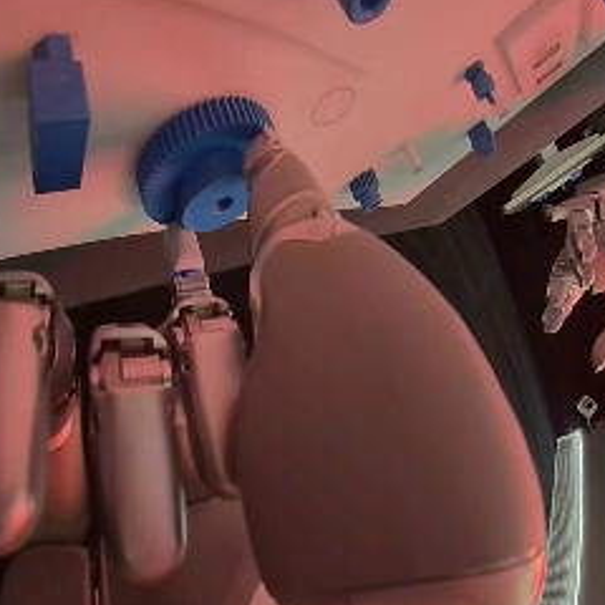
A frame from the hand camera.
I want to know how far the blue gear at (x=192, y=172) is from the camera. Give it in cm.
12 cm
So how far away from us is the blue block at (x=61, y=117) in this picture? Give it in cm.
6 cm
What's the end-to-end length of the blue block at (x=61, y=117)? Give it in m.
0.03 m
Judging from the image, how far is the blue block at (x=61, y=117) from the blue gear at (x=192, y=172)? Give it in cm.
6 cm
